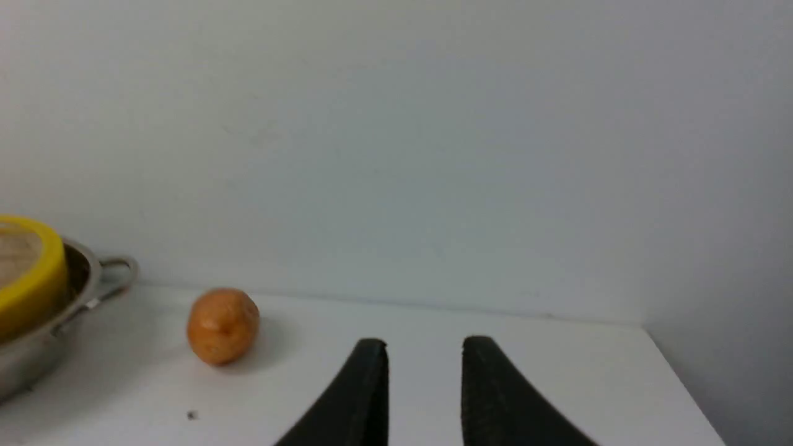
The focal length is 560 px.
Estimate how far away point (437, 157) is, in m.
0.562
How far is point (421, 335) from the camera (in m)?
0.586
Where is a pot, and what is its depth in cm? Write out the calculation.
Position in the image: (31, 354)
Opposite edges: (20, 390), (99, 259)
Size in pixels = √((99 − 20)² + (390 − 259)²) = 153 px
Real size ≈ 12.9 cm
Distance from the camera = focal length × real size / size in pixels = 560 × 12.9 / 153 = 47.2 cm
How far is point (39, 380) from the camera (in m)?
0.476
